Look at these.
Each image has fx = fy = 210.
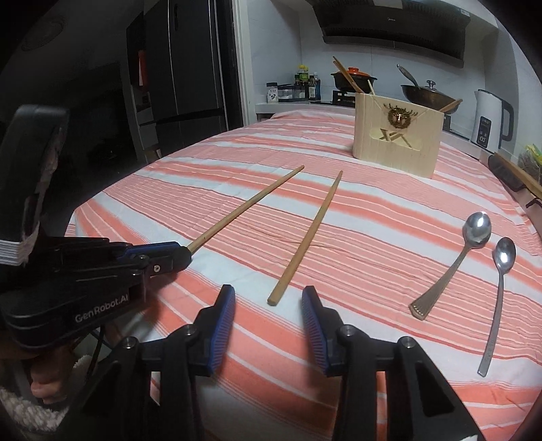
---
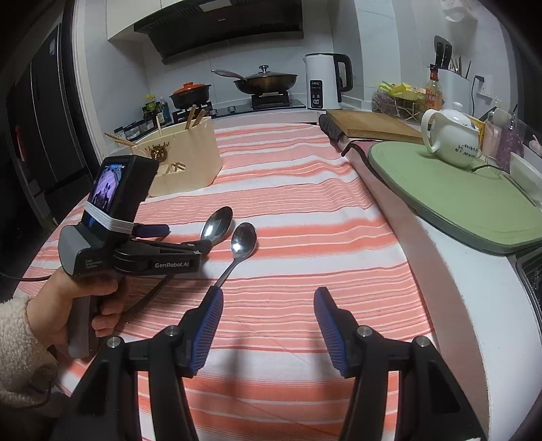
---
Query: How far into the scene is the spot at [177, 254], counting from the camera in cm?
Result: 17.7 cm
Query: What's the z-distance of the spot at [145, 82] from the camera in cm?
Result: 97.3 cm
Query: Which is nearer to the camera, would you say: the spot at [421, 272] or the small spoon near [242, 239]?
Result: The spot at [421, 272]
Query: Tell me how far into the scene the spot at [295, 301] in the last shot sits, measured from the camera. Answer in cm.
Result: 18.7 cm
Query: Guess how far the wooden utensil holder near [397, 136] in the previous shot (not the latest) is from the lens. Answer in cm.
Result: 26.5 cm
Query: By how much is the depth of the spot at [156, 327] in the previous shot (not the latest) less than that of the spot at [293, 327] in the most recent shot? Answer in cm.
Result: 5.3 cm
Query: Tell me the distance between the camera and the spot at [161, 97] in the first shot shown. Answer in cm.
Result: 113.4 cm
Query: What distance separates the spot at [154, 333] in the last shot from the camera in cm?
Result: 17.2 cm
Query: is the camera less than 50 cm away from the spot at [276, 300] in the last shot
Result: Yes
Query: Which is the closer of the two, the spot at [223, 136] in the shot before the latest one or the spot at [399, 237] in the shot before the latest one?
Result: The spot at [399, 237] in the shot before the latest one
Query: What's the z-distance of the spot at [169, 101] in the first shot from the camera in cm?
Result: 111.8 cm
